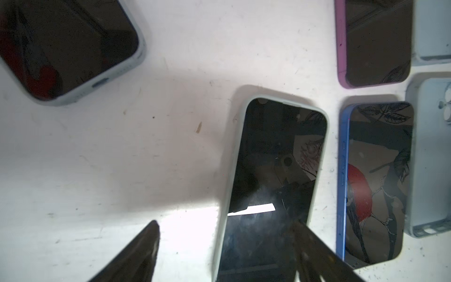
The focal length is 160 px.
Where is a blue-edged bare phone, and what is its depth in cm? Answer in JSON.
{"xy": [375, 141], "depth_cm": 14.1}
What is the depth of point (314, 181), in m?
0.131
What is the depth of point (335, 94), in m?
0.139
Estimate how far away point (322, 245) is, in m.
0.072
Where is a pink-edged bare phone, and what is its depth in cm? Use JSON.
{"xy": [373, 22], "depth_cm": 13.2}
